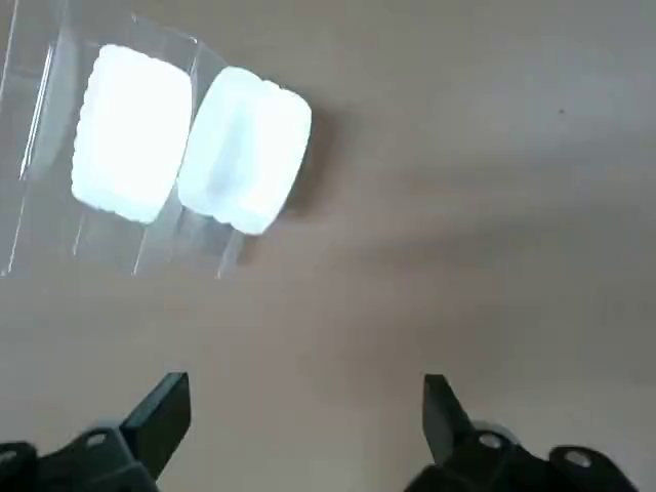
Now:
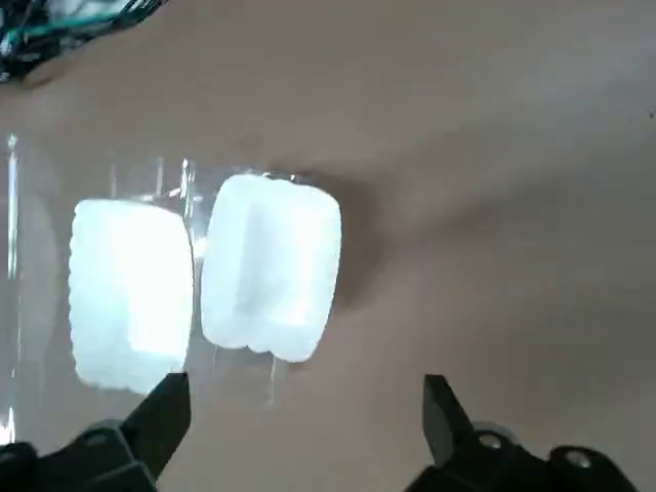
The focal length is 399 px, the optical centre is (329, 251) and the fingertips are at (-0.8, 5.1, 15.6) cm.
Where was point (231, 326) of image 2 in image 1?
[201, 197]
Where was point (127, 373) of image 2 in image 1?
[113, 203]
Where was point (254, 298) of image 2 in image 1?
[222, 182]
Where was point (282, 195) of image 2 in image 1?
[266, 96]
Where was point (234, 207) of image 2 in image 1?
[224, 98]
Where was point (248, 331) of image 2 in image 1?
[214, 205]
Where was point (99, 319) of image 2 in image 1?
[98, 157]
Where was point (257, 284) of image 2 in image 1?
[227, 171]
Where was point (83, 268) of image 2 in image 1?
[96, 104]
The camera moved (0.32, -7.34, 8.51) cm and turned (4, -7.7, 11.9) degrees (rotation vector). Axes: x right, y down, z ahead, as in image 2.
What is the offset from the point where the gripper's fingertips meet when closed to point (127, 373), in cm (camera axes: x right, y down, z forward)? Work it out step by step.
In image 1: (113, 203)
Lens distortion: small
Corrected for the turn = (113, 203) rotated by (-4, 7.7, -11.9) degrees = (176, 270)
Disparity in y = 270 − 373 = -103 px
Pixels from centre = 270 − 251 = 19 px
Depth = (focal length × move down − pixels from centre × move ahead) / disparity = (399 × (-7.34) − 19 × 8.51) / (-103) = (-2928.66 − 161.69) / (-103) = -3090.35 / (-103) = 30.0 cm
Right of the camera ≈ -15.4 cm
Down from the camera ≈ 9.3 cm
Offset = (right, down, depth) − fingertips = (-15.4, 9.3, 30.0) − (-0.8, 5.1, 15.6) = (-14.6, 4.2, 14.4) cm
Would the fingertips close on that exact spot? no
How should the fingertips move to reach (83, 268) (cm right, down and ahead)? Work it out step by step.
In image 1: (96, 104)
Lens distortion: small
Corrected for the turn = (96, 104) rotated by (-4, 7.7, -11.9) degrees = (146, 185)
Disparity in y = 185 − 268 = -83 px
Pixels from centre = 185 − 251 = -66 px
Depth = (focal length × move down − pixels from centre × move ahead) / disparity = (399 × (-7.34) − (-66) × 8.51) / (-83) = (-2928.66 − (-561.66)) / (-83) = -2367 / (-83) = 28.5 cm
Right of the camera ≈ -17.7 cm
Down from the camera ≈ 1.2 cm
Offset = (right, down, depth) − fingertips = (-17.7, 1.2, 28.5) − (-0.8, 5.1, 15.6) = (-16.9, -3.9, 12.9) cm
Would the fingertips close on that exact spot? no
